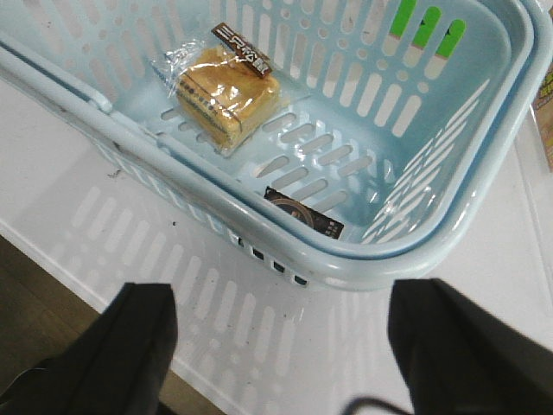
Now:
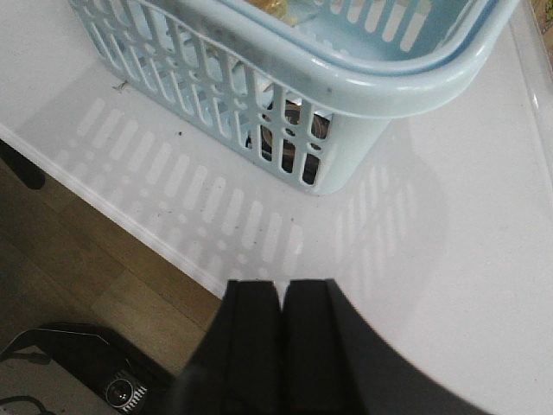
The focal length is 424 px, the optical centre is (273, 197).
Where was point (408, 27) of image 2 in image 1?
[399, 116]
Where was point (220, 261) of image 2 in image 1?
[213, 362]
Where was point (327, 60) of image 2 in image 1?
[309, 242]
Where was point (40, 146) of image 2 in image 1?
[35, 239]
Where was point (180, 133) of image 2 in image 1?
[173, 223]
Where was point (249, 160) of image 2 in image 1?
[241, 251]
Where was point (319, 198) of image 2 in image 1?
[312, 293]
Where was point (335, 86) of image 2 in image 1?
[317, 269]
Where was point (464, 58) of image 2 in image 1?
[444, 236]
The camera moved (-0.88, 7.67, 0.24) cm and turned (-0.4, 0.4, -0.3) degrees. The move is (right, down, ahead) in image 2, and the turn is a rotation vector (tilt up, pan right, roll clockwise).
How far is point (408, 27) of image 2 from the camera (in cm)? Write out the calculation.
In image 1: (399, 116)
Lens distortion: small
With the camera's turn undone = (399, 116) rotated by (0.4, -0.4, 0.3) degrees = (396, 114)
Disparity in y = 114 - 27 = 87 px
Pixels from centre = 114 - 197 = -83 px
Depth = (focal length * move down - pixels from centre * move ahead) / disparity = (424 * 7.67 - (-83) * 0.24) / 87 = (3252.08 - (-19.92)) / 87 = 3272 / 87 = 37.6 cm
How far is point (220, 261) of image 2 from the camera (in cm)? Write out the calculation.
In image 1: (213, 362)
Lens distortion: small
With the camera's turn undone = (213, 362) rotated by (0.4, -0.4, 0.3) degrees = (209, 358)
Disparity in y = 358 - 261 = 97 px
Pixels from centre = 358 - 197 = 161 px
Depth = (focal length * move down - pixels from centre * move ahead) / disparity = (424 * 7.67 - 161 * 0.24) / 97 = (3252.08 - 38.64) / 97 = 3213.44 / 97 = 33.1 cm
